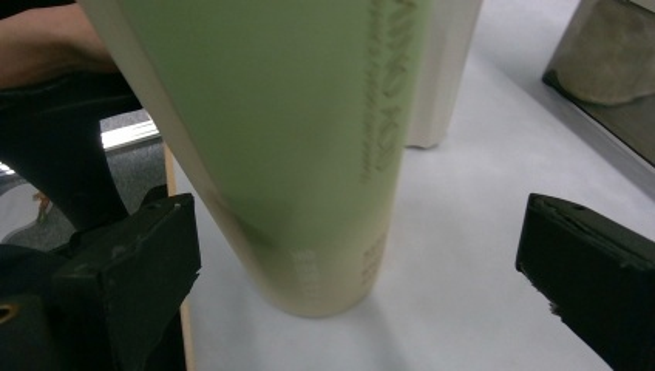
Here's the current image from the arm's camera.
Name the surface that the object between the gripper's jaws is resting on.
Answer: A white tabletop
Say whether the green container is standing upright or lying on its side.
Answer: The green container is standing upright.
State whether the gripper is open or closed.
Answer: Open
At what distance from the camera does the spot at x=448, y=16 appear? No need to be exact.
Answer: 7 in
